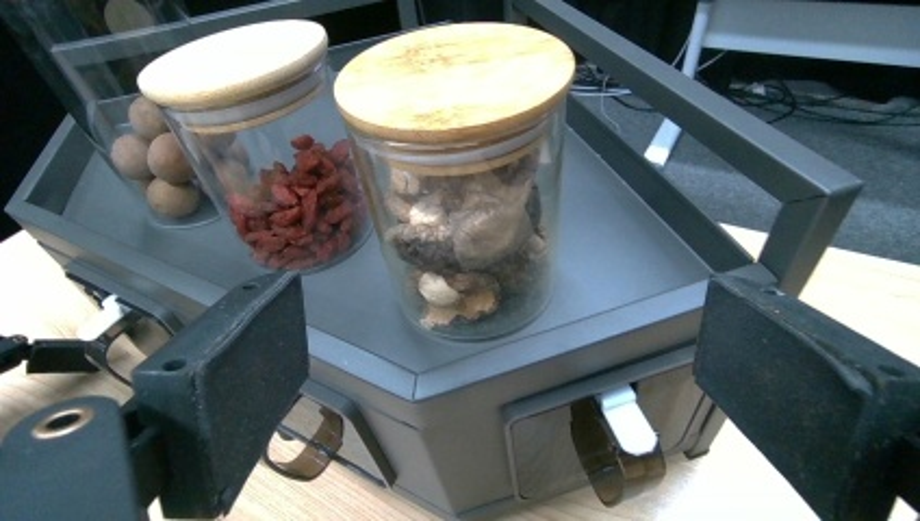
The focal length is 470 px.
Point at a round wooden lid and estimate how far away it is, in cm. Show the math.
Location: (461, 81)
Edges: (334, 90), (570, 75)
Span in pixels = √((570 - 334)² + (90 - 75)²) = 236 px
True span ≈ 6.4 cm
Depth = focal length × true span / span in pixels = 470 × 6.4 / 236 = 12.7 cm
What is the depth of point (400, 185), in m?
0.13
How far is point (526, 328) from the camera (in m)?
0.17
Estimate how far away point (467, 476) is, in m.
0.19
